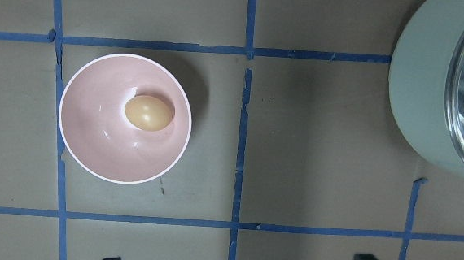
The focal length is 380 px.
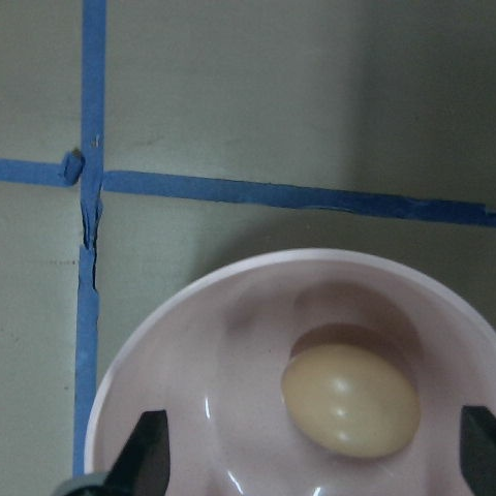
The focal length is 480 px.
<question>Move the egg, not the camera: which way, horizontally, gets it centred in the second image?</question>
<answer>left</answer>
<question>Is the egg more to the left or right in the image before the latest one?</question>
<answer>left</answer>
